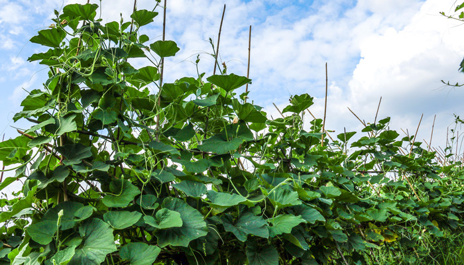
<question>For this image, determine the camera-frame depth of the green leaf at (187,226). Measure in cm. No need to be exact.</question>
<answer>I'd estimate 181 cm.</answer>
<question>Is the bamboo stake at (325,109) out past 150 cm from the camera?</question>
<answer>Yep.</answer>
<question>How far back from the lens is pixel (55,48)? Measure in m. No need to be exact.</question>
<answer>2.05 m.</answer>
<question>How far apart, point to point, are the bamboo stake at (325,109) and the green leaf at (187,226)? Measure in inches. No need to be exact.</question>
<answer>Looks like 79 in.</answer>
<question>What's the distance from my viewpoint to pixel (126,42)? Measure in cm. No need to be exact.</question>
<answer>216 cm or so.</answer>
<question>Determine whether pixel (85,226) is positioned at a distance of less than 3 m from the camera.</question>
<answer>Yep.</answer>
